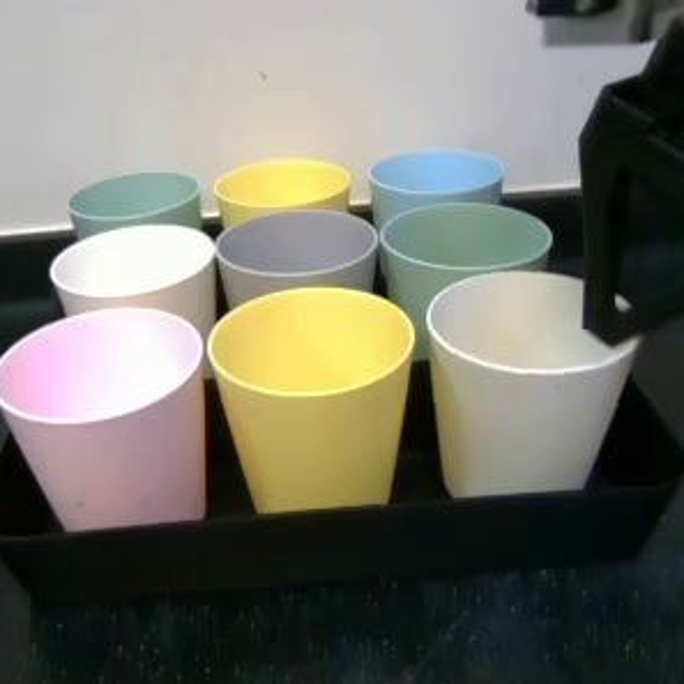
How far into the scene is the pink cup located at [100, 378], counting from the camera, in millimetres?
It's 301 millimetres away.
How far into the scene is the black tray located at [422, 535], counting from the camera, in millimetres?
It's 272 millimetres away.
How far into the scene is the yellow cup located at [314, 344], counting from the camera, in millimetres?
It's 303 millimetres away.
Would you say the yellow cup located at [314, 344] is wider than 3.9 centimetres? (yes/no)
yes
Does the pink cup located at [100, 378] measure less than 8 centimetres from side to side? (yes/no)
yes
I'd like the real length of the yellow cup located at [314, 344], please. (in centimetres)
Maybe 9 centimetres.
